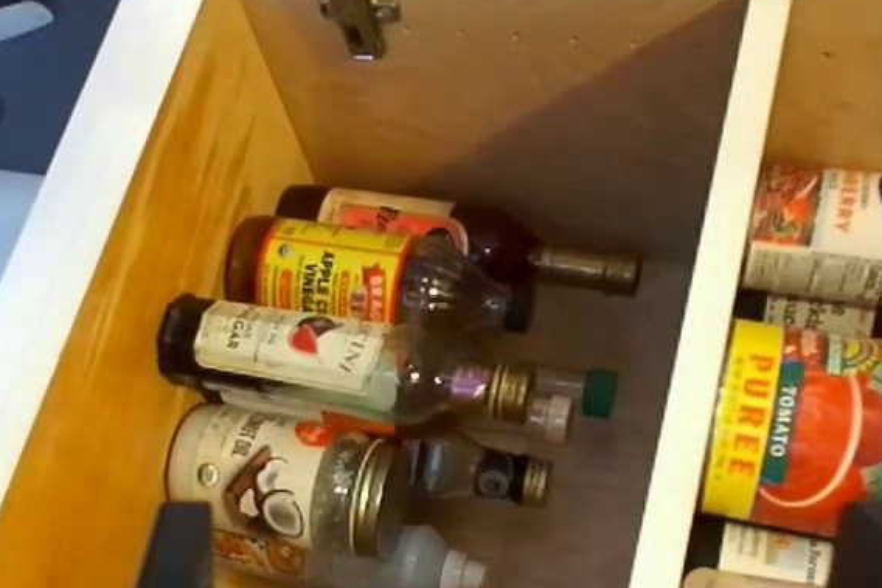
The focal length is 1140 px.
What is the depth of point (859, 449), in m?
0.509
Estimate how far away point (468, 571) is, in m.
0.698
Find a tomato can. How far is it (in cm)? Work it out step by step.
Location: (850, 225)
Endpoints: (840, 301), (859, 170)
Size in pixels = sqrt((859 - 840)^2 + (301 - 170)^2) = 132 px
Actual size ≈ 7.2 cm
Depth = focal length * actual size / size in pixels = 1140 * 7.2 / 132 = 62.2 cm
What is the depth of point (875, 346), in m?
0.531
